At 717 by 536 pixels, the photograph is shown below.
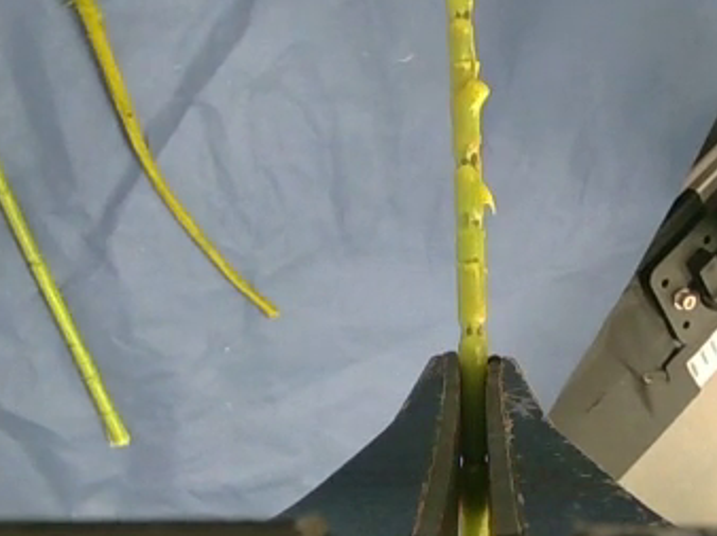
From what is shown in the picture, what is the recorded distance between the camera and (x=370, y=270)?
406mm

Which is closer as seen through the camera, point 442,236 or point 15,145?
point 15,145

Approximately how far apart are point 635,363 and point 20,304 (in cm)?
34.3

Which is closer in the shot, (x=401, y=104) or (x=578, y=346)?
(x=401, y=104)

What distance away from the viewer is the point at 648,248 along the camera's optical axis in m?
0.472

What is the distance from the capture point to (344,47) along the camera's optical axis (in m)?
0.367

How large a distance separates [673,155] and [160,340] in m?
0.295

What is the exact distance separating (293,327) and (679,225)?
0.801 ft

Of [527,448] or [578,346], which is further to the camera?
[578,346]

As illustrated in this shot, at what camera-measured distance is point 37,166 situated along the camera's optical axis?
335mm

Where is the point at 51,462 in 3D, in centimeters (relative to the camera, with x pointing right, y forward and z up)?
(-12.8, 37.2, -8.3)

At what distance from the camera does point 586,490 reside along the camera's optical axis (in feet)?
0.270

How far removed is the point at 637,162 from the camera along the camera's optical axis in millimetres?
451

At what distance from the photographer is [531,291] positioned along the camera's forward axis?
44.8 cm

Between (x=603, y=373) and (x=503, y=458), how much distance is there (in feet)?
1.384

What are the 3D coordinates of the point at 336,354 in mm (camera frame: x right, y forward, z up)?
(-10, 412, -42)

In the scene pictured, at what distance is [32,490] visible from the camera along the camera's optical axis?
1.222 ft
